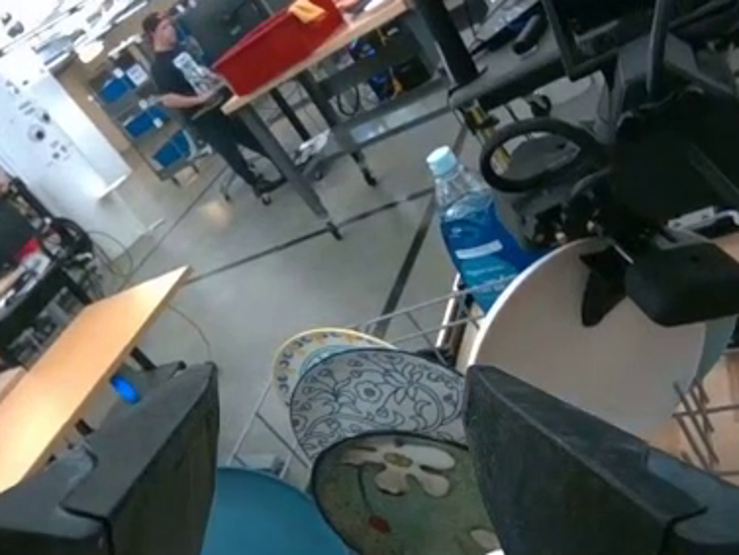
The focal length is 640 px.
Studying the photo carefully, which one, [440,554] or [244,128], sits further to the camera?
[244,128]

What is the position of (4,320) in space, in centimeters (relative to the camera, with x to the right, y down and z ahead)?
(-163.4, 19.3, 265.5)

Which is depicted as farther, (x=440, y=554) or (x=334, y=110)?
(x=334, y=110)

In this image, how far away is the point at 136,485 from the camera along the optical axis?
0.204 feet

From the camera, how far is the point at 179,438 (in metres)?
0.076

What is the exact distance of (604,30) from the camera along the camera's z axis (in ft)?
1.153

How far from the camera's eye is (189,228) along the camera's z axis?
16.749 feet

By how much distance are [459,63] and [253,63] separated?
1.934 metres

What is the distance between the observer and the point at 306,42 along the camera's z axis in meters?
2.811

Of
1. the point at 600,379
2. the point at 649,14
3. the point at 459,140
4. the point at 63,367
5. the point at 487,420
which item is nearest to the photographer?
the point at 487,420

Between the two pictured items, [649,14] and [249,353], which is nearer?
[649,14]

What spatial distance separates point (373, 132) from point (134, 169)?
2.504 m

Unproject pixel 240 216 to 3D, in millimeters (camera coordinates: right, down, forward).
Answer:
(-1038, -484, 4974)

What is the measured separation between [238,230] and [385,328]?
2.333 m

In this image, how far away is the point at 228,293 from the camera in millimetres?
3914

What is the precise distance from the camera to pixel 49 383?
2065 millimetres

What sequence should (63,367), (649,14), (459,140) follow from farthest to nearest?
1. (459,140)
2. (63,367)
3. (649,14)

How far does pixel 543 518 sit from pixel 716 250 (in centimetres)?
35.7

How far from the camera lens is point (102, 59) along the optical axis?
498.5cm

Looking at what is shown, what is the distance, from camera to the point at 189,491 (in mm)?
81

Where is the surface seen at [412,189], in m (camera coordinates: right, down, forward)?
(0.224, -0.487, 3.575)

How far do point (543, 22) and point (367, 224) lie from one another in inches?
91.99

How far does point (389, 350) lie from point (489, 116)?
0.900m
